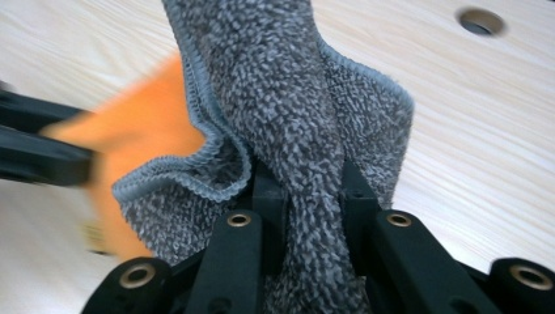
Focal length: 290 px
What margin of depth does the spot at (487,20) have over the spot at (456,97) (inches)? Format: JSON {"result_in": 2.3}
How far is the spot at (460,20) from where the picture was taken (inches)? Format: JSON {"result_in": 12.1}
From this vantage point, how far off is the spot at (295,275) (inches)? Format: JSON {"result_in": 2.8}
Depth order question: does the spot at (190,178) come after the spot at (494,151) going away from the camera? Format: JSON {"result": false}
